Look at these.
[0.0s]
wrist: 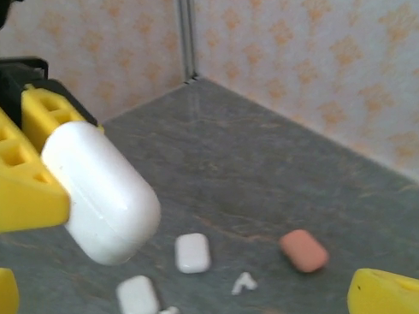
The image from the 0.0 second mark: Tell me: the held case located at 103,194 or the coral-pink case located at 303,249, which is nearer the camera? held case
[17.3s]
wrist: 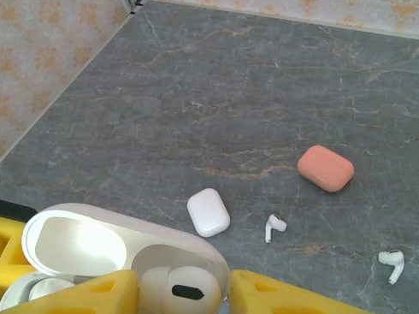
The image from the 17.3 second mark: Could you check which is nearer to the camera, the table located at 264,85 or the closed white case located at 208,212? closed white case
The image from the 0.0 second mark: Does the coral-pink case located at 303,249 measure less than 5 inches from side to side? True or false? true
